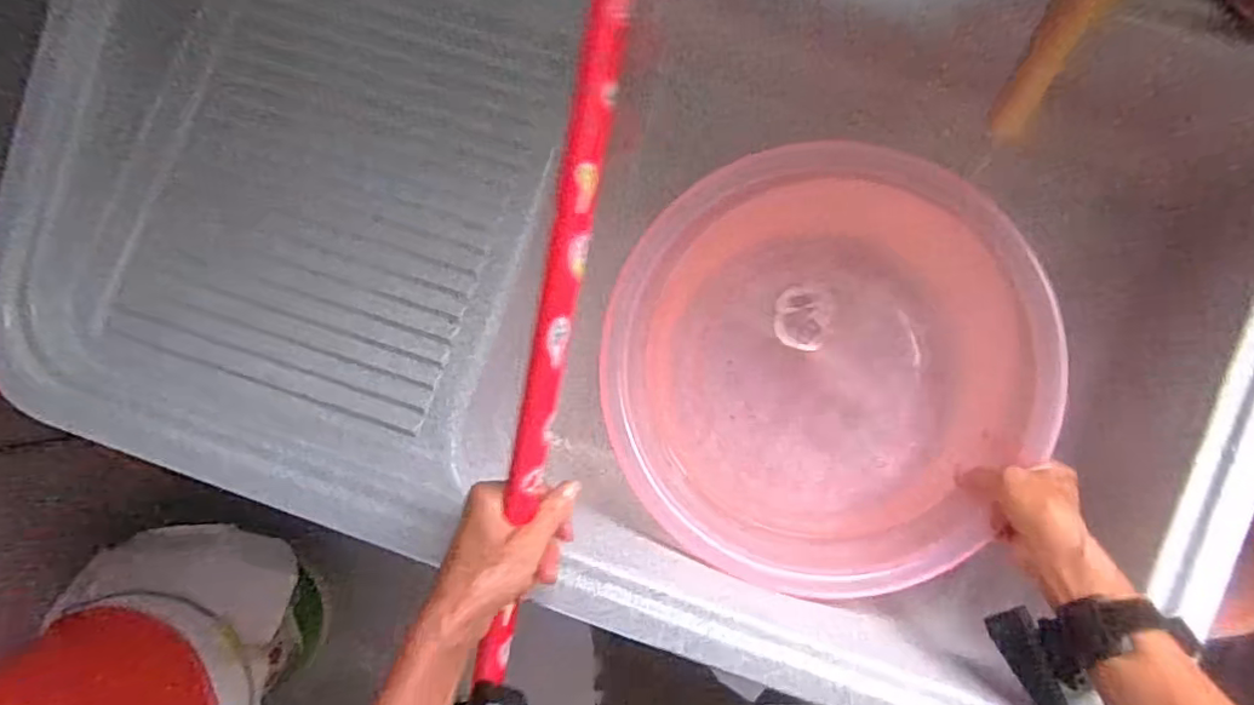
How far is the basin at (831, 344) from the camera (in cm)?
57.6
